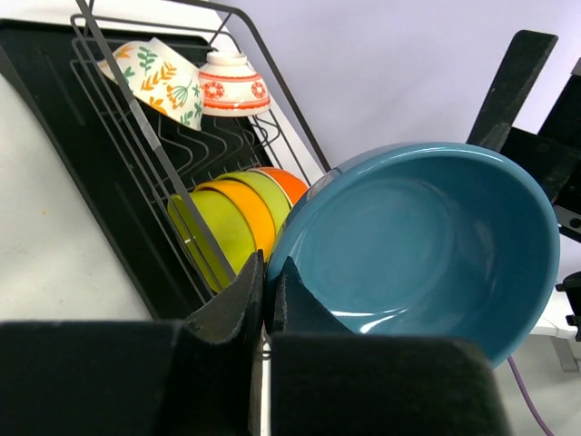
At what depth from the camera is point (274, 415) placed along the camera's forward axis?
29 millimetres

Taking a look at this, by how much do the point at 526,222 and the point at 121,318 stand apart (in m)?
0.37

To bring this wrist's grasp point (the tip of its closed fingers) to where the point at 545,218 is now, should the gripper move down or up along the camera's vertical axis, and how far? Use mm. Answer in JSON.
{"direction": "up", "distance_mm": 18}

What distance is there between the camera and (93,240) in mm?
379

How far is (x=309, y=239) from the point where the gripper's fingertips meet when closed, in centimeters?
1.8

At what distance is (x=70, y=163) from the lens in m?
0.35

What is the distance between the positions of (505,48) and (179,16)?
1.767 feet

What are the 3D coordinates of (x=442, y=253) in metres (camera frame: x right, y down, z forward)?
(0.074, 0.016, 0.170)

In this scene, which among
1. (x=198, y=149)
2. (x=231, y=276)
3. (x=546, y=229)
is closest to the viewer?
(x=546, y=229)

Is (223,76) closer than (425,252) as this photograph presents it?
No

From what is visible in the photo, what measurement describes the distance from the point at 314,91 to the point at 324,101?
29 millimetres

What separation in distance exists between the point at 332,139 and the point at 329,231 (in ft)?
2.16

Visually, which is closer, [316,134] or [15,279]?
[15,279]

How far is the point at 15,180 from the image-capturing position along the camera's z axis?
0.34 meters

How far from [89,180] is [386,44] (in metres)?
0.55

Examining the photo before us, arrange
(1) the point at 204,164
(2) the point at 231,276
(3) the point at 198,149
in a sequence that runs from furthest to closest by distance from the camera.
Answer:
(1) the point at 204,164, (3) the point at 198,149, (2) the point at 231,276

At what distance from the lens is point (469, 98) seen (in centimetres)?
63.2

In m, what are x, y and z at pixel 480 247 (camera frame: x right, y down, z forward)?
(0.089, 0.013, 0.164)

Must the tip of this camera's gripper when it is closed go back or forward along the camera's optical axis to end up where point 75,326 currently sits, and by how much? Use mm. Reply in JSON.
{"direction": "back", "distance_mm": 115}

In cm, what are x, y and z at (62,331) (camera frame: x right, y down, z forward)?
(-2.2, 1.1, 3.4)

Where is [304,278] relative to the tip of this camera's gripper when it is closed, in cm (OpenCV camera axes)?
(1.3, 0.8, 1.1)

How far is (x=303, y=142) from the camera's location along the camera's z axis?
0.75m

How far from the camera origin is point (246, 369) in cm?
6.1

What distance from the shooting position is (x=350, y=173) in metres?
0.12

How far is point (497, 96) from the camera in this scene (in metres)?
0.20

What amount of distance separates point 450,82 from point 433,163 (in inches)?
23.14

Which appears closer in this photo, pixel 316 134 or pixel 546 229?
pixel 546 229
